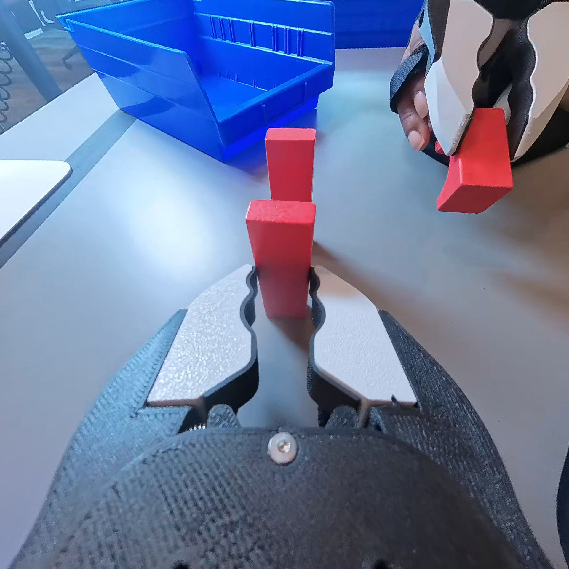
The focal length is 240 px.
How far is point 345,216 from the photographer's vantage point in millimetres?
231

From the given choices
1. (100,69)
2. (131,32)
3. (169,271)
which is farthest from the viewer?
(131,32)

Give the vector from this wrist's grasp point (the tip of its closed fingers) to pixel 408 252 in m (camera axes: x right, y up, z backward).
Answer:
(0.106, 0.019, -0.059)

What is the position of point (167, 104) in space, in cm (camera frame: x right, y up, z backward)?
(-13.6, 21.0, -27.8)

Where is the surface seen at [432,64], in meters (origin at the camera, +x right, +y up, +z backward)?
(0.094, 0.140, -0.152)

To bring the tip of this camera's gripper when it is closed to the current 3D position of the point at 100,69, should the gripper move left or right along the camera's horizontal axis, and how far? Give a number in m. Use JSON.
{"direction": "left", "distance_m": 0.255}

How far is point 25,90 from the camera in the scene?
2.405 m

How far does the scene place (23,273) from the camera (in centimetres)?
20.9

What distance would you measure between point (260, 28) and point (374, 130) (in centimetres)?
22.8

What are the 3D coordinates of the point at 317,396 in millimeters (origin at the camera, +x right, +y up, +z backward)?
(10, -35, -75)

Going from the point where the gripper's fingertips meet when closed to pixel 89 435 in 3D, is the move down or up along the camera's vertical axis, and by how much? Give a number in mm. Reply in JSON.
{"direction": "down", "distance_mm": 44}

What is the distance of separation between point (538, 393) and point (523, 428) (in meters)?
0.026

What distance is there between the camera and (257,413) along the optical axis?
142 millimetres

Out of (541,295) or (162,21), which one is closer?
(541,295)

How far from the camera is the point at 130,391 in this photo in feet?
0.210

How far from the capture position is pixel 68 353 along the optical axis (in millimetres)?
167

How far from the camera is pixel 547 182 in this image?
0.244m

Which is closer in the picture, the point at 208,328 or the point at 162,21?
the point at 208,328

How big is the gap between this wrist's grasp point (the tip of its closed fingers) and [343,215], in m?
0.121

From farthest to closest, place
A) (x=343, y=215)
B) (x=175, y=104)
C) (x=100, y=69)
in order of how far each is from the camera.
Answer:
(x=100, y=69)
(x=175, y=104)
(x=343, y=215)

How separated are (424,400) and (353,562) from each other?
1.54 inches

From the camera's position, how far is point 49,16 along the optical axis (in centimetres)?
251.6

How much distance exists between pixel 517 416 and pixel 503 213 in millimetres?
181

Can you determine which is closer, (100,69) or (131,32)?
(100,69)

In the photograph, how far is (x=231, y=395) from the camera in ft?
0.226

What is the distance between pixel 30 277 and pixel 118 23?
39.1 centimetres

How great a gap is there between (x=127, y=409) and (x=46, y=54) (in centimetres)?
527.0
